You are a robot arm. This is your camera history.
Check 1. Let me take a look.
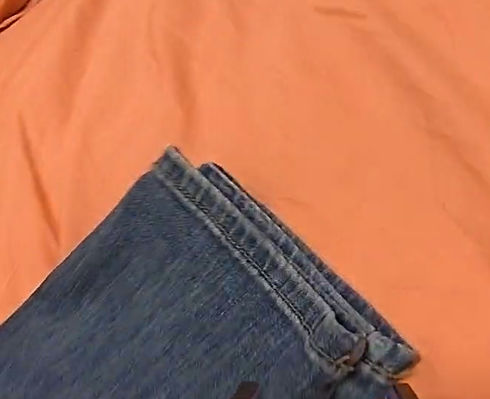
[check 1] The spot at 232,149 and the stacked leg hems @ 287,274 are 4 inches apart.
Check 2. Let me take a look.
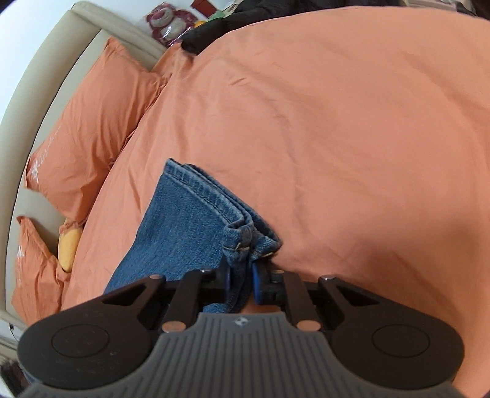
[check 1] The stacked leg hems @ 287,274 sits 10 inches from the camera.
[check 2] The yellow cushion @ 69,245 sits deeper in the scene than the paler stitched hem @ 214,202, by 20 inches.
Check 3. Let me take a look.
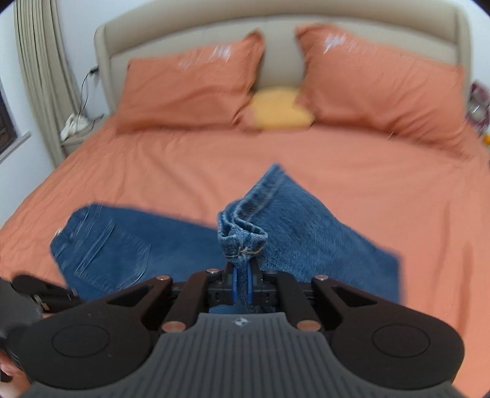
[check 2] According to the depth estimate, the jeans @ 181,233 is 7 inches from the camera.
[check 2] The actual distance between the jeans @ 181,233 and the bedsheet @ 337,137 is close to 6 inches.
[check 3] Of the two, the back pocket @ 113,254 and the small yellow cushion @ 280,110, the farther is the small yellow cushion.
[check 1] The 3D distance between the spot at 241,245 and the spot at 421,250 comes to 4 inches.
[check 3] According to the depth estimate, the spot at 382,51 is 21 inches from the camera.
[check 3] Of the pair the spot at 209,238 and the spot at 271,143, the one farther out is the spot at 271,143.
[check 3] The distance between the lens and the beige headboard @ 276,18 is 27 inches.
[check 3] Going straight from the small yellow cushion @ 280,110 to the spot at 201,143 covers 11 inches.
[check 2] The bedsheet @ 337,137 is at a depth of 6 inches.
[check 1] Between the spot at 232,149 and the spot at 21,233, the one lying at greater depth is the spot at 21,233.
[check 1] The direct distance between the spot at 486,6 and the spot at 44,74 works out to 16 inches.
